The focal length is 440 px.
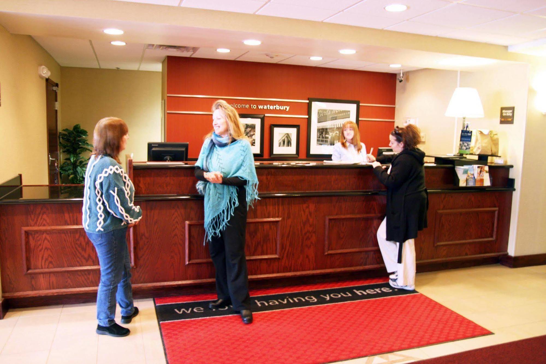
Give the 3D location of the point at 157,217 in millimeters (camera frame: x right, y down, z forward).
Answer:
(-945, 293, 3590)

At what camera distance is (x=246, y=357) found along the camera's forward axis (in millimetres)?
2783

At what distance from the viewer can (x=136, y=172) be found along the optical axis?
351 cm

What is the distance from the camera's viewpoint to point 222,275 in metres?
3.47

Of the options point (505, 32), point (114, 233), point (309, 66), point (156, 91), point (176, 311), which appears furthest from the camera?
point (156, 91)

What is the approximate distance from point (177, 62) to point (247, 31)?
2.81 metres

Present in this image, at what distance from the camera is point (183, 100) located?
6.27m

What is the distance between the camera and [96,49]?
6.02 m

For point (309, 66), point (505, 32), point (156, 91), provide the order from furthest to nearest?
1. point (156, 91)
2. point (309, 66)
3. point (505, 32)

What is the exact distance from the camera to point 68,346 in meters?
2.88

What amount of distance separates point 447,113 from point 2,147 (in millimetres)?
4561

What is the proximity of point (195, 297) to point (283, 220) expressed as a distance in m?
1.01

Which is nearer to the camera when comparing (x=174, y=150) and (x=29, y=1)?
(x=29, y=1)

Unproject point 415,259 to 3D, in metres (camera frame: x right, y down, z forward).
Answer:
(1.41, 0.76, 4.34)

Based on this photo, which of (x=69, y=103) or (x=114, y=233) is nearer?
(x=114, y=233)

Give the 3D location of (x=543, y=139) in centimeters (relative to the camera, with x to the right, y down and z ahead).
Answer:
(304, -48, 491)

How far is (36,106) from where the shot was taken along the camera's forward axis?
5.30 m

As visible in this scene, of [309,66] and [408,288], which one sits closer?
[408,288]

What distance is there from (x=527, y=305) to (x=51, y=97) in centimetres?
658

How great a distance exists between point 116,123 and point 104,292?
1.13 meters

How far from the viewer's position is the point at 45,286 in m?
3.42

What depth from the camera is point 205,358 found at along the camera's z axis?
275 cm

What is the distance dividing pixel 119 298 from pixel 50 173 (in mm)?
4096
